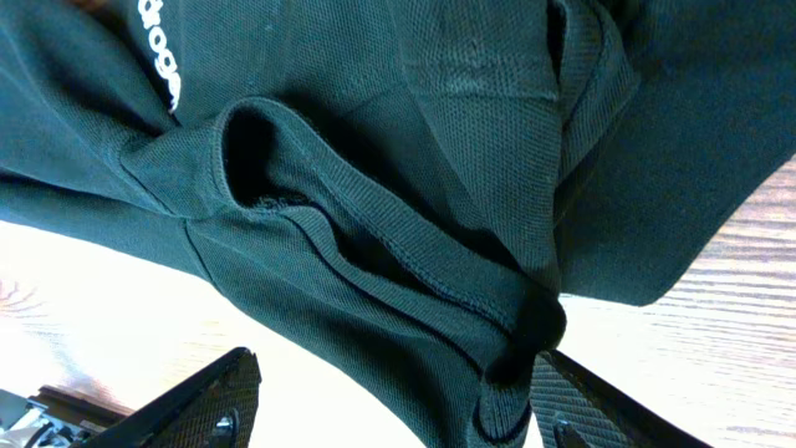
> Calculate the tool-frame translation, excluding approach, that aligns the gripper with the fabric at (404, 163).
Right by 0.1 in and up by 1.3 in
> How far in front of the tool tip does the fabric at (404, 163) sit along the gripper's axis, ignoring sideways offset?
Approx. 2.2 in
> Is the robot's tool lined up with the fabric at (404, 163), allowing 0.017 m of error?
No
